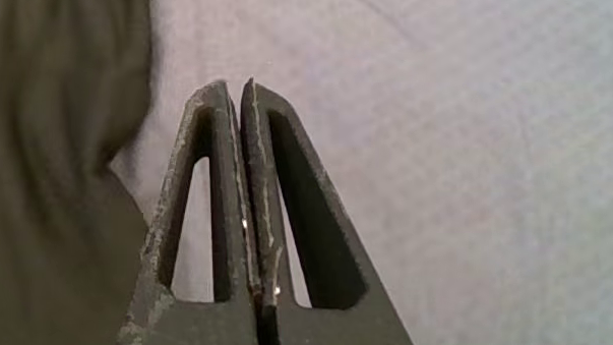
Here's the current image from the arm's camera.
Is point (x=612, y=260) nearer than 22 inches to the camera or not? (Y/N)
Y
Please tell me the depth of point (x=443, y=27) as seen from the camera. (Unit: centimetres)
About 27.4 centimetres.
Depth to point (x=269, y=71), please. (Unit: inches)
The camera is 10.5 inches from point (x=269, y=71).
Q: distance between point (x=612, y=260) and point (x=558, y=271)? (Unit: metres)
About 0.021 metres, straight-line.
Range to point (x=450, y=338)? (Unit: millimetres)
That's 256 millimetres.
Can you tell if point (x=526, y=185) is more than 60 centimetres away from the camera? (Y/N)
N
